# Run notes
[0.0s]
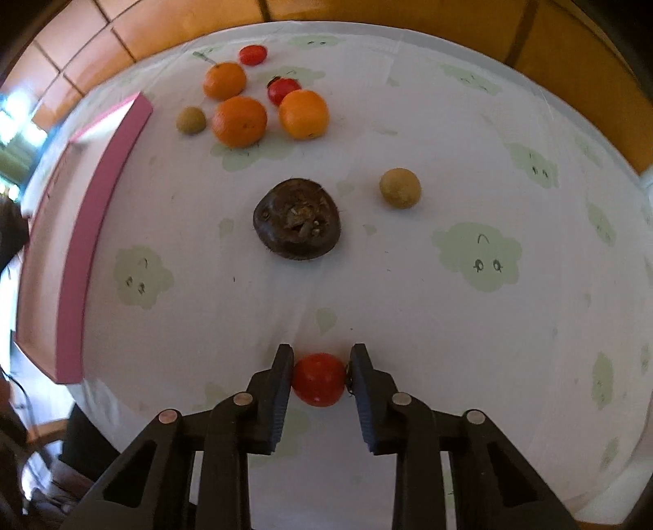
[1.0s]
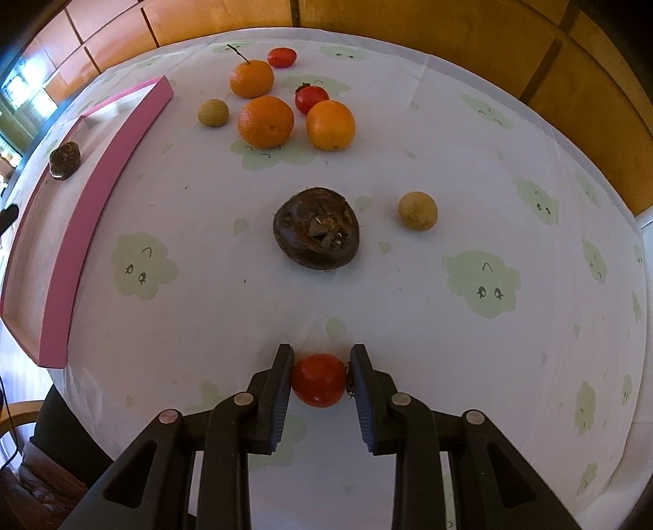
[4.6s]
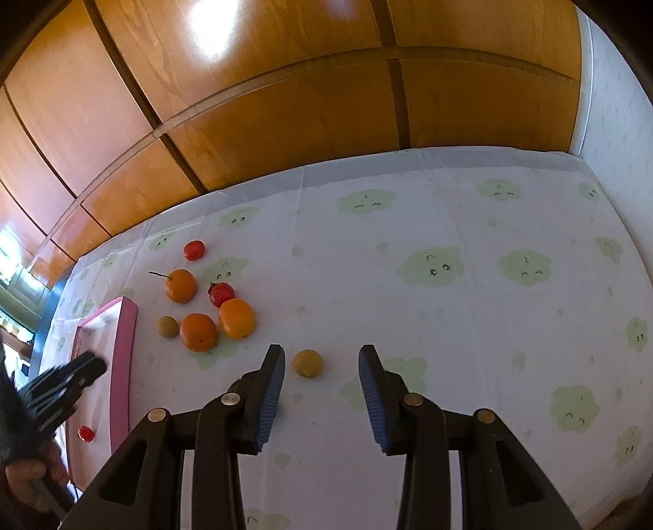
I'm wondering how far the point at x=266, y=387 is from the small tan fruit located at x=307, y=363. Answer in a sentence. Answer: My estimate is 0.107 metres.
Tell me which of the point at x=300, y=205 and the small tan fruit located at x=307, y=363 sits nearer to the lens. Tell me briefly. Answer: the small tan fruit located at x=307, y=363
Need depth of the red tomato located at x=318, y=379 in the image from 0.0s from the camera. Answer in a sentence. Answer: The camera is 0.097 metres from the red tomato located at x=318, y=379 in the image from 0.0s.
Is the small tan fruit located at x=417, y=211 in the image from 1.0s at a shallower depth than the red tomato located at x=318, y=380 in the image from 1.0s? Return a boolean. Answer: false
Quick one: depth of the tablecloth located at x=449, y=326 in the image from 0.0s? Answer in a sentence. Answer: The camera is 0.108 metres from the tablecloth located at x=449, y=326 in the image from 0.0s.
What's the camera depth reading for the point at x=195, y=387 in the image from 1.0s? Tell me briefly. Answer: Depth: 0.114 metres.
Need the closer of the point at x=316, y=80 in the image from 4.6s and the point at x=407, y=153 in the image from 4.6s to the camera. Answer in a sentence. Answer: Pretty sure it's the point at x=316, y=80 in the image from 4.6s.
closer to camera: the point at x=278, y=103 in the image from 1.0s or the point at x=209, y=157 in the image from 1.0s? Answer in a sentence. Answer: The point at x=278, y=103 in the image from 1.0s is in front.
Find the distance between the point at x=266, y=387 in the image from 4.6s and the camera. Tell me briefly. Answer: 0.082 metres or so.
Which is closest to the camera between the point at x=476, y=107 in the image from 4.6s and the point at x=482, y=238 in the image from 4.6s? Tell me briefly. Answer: the point at x=482, y=238 in the image from 4.6s
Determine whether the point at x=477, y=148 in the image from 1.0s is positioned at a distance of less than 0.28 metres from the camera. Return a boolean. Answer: true
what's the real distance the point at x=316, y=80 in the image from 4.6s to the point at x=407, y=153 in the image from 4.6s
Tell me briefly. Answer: Roughly 0.171 metres.
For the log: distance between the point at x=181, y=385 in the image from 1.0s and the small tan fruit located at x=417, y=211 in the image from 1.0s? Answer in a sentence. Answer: It comes to 0.164 metres.
